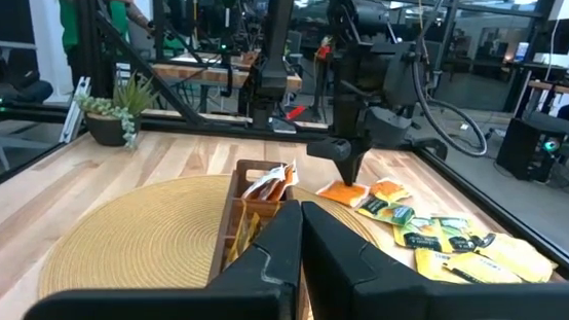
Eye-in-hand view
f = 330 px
Operator: Taking 0.2 meters as the threshold, is the spot at (x=72, y=230) beyond it from the camera? Format: JSON
Robot: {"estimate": true}
Operator: Determine whether the spot at (x=515, y=60) or the spot at (x=15, y=18) is closer to the camera. Format: JSON
Robot: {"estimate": "spot at (x=15, y=18)"}
Operator: Give me the range from the camera to the spot at (x=327, y=283). Measure in meters. Format: JSON
Robot: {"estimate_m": 0.08}
Operator: what depth is the spot at (x=99, y=118) at
Measure in meters. Format: JSON
Robot: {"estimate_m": 0.59}
